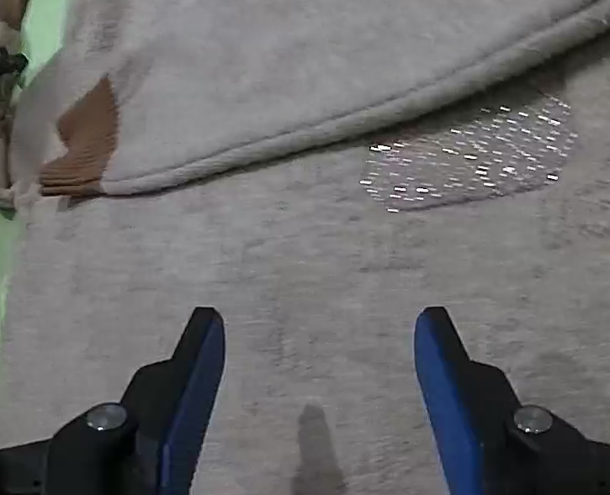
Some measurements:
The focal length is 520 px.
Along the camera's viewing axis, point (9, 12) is 50.8 cm out.
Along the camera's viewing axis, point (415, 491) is 13.4 cm out.
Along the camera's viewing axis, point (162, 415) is 8.7 cm out.
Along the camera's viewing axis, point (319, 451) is 15.8 cm out.
